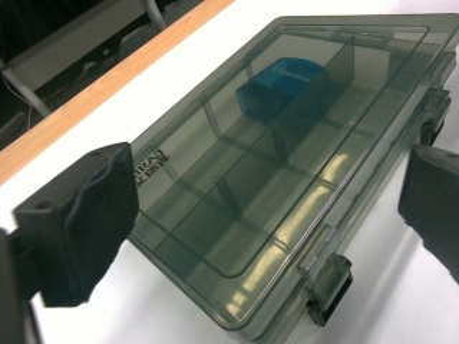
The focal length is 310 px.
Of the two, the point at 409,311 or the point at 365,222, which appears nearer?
the point at 409,311

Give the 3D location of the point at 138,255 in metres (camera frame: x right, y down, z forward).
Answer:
(-0.057, 0.053, 0.201)

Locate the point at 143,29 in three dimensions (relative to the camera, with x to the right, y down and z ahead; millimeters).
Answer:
(-571, -962, 2123)

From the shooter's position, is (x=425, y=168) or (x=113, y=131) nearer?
(x=425, y=168)

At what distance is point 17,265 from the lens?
63 mm

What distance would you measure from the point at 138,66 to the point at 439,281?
1.301 ft

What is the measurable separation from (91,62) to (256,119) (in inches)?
81.57

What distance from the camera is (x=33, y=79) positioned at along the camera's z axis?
1.436m

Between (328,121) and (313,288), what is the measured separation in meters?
0.135

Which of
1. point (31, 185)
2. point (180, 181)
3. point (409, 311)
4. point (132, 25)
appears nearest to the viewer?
point (409, 311)

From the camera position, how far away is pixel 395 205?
0.170 metres

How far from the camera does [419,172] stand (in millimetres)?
88

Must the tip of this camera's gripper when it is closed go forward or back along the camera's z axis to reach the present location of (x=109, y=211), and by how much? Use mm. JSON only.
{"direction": "back", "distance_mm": 22}

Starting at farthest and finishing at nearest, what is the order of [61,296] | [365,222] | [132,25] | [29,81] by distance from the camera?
[132,25]
[29,81]
[365,222]
[61,296]

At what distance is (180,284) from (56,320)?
0.346 feet

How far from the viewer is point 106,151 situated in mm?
93

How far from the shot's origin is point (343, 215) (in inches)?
5.03

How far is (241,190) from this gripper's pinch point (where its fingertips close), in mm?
78

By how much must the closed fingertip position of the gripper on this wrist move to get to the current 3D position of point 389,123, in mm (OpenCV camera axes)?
(62, -17, 31)

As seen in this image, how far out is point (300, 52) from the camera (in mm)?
241

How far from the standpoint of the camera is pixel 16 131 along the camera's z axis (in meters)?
1.708

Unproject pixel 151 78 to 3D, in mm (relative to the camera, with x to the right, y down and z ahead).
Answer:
(-84, -101, 341)

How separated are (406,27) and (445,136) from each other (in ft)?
0.236

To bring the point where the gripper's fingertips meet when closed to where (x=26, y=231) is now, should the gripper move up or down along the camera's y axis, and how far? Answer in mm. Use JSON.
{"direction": "down", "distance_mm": 17}

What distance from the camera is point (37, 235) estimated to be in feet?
0.220

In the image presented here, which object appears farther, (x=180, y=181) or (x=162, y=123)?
(x=180, y=181)

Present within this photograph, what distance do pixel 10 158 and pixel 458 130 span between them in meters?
0.422
